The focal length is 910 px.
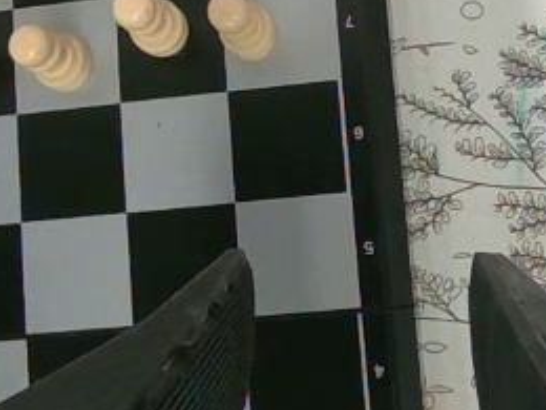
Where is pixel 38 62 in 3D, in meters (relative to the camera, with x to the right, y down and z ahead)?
(-0.061, -0.038, 0.247)

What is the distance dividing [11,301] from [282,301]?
79 mm

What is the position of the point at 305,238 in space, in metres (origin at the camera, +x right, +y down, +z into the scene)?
(0.010, 0.009, 0.253)

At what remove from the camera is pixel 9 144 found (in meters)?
0.273

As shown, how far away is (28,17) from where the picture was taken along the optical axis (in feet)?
0.901

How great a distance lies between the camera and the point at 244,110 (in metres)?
0.259

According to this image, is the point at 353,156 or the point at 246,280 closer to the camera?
the point at 246,280

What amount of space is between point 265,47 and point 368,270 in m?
0.069

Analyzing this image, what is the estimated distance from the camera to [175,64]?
0.867 feet

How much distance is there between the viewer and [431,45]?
0.266 m

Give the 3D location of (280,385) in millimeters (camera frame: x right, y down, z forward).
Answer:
(3, 49, 252)

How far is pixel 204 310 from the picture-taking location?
0.380 feet

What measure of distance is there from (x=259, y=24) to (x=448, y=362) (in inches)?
4.30

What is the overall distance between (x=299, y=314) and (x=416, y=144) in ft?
0.198

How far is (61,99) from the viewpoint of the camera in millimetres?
271

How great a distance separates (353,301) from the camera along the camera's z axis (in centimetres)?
24.9

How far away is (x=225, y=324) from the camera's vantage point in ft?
0.389

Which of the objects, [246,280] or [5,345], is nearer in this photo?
[246,280]

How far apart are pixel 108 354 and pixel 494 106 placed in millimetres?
184

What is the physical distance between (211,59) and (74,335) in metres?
0.087
